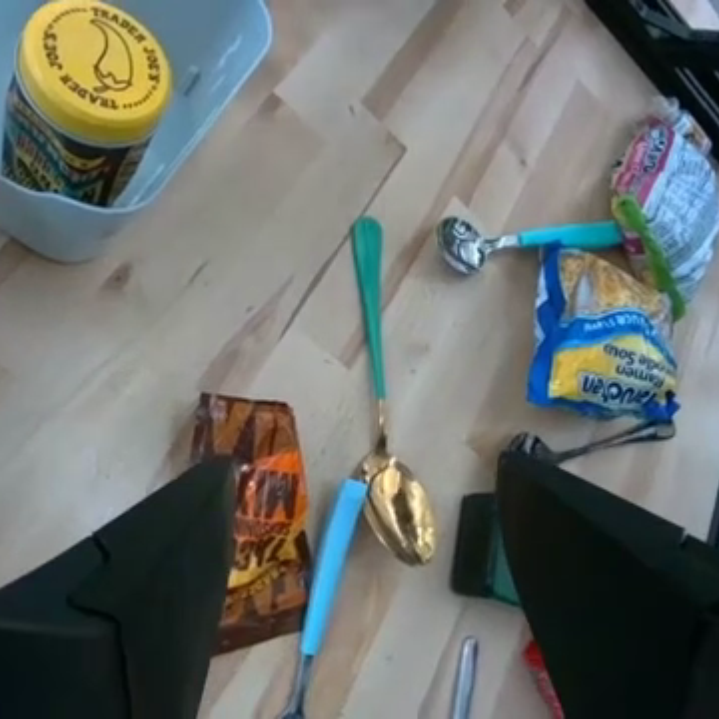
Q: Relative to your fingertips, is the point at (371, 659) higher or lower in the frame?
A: Lower.
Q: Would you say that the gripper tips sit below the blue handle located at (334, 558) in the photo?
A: No.
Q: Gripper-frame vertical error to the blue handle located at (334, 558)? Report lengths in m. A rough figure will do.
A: 0.15 m down.
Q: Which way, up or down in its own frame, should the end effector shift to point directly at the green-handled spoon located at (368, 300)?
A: Down.
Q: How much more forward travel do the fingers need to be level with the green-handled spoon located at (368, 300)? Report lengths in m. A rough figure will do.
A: 0.27 m.
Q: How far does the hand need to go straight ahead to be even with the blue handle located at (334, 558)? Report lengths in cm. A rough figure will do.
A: 18 cm.
